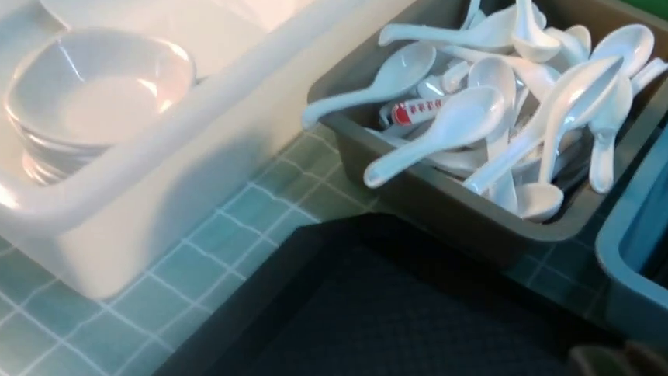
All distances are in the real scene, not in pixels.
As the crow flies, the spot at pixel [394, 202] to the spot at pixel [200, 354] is 200 millimetres.
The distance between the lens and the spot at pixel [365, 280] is 539 millimetres.
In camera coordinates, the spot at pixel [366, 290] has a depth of 532 millimetres.
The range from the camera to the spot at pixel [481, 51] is 604 millimetres.
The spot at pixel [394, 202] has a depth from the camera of 574 millimetres.
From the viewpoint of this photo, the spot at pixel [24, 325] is 510 millimetres away.
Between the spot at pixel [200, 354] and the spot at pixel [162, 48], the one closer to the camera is the spot at pixel [200, 354].
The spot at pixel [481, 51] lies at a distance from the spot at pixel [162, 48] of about 264 millimetres.
